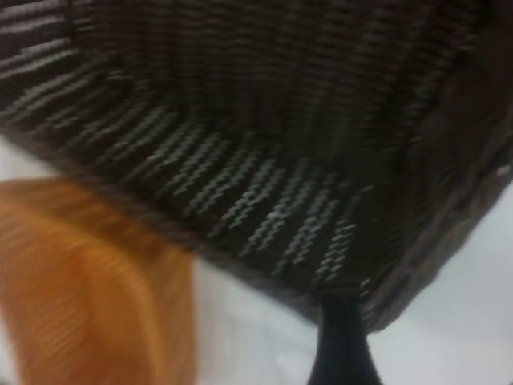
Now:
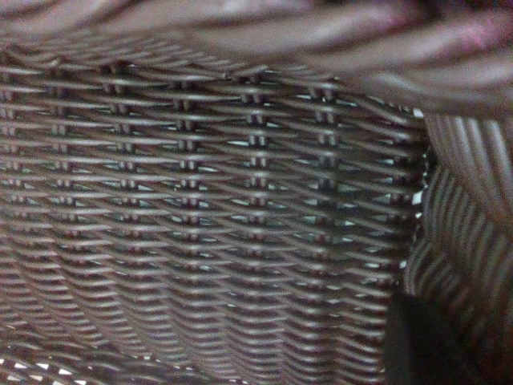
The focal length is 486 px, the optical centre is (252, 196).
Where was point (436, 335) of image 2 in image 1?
on the gripper
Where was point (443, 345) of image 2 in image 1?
on the gripper
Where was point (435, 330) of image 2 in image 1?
on the gripper
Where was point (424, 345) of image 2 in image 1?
on the gripper
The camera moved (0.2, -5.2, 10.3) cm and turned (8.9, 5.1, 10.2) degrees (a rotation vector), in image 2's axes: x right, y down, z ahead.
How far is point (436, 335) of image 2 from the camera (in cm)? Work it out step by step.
Match in image 1: it moves with the camera, so can't triangulate
Estimated depth ≈ 9.4 cm
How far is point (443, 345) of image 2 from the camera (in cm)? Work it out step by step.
Match in image 1: it moves with the camera, so can't triangulate
Estimated depth ≈ 8.9 cm
